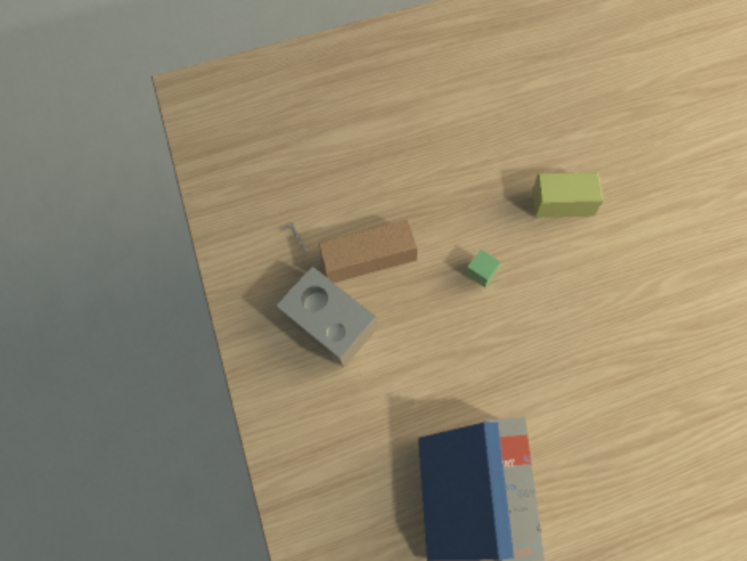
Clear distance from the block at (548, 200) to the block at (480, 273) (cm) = 7.4
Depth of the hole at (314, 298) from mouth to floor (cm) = 1.9
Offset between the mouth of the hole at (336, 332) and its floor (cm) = 0.7
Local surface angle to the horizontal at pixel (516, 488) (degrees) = 0
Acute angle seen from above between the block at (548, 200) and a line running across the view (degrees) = 1
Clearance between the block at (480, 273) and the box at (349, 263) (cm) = 5.3
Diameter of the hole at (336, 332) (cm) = 1.8
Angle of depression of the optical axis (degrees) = 69
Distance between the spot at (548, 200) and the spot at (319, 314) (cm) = 26.0
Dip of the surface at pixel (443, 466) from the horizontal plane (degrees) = 52
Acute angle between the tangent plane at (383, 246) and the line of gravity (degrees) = 89
